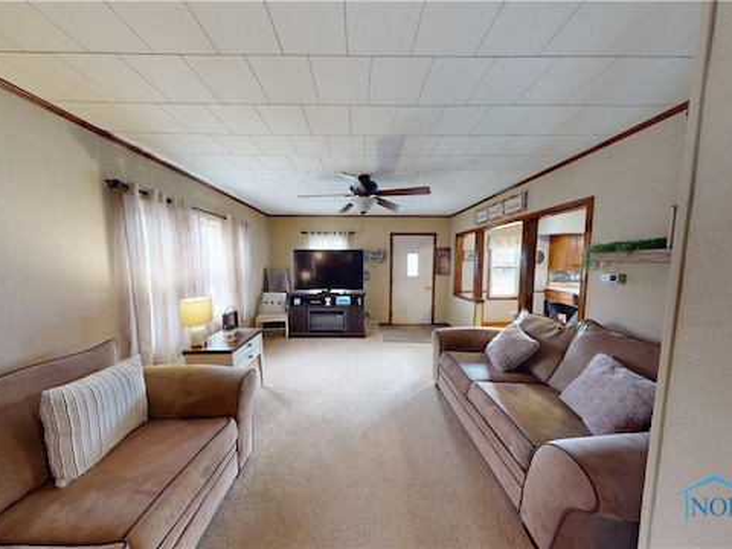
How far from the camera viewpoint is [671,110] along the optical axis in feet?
5.75

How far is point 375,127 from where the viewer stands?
194 cm

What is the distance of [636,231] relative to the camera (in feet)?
6.63

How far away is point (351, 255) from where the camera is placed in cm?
506

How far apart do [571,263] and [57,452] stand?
651cm

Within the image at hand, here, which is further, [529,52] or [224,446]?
[224,446]

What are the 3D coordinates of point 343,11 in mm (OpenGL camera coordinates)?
(-87, 979, -1055)

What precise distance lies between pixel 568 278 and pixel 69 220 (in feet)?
21.6

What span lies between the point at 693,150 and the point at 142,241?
2.91 meters

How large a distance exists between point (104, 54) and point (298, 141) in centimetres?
111

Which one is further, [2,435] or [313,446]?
[313,446]

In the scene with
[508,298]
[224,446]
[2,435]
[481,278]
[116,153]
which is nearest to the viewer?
[2,435]

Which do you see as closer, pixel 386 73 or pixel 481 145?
pixel 386 73

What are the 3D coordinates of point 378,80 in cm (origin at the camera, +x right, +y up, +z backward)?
(6, 99, -145)

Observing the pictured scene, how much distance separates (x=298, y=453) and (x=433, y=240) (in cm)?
435

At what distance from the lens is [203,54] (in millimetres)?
1256

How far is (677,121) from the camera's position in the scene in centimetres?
174

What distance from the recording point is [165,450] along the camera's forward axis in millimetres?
1384

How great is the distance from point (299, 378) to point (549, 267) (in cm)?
509

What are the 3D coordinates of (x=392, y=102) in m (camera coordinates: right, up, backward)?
(0.15, 1.00, -1.66)

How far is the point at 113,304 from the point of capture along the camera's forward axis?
2033mm

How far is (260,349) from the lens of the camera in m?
3.00

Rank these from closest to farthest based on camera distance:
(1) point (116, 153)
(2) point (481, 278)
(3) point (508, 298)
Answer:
(1) point (116, 153) < (2) point (481, 278) < (3) point (508, 298)
